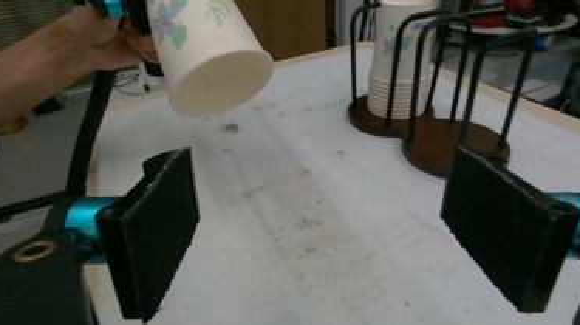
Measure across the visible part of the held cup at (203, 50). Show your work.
Physical span ~ 5.7 cm
Opposite edges: (160, 62), (255, 37)
Span in the image = sqrt((255 - 160)**2 + (62 - 37)**2) = 98 px
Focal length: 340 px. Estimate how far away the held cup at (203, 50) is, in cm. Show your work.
Depth = focal length * physical span / span in the image = 340 * 5.7 / 98 = 19.8 cm
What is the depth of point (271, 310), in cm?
23.5
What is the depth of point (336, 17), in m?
2.028
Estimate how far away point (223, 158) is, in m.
0.390
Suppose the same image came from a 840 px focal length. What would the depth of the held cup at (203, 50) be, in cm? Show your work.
Depth = focal length * physical span / span in the image = 840 * 5.7 / 98 = 48.9 cm
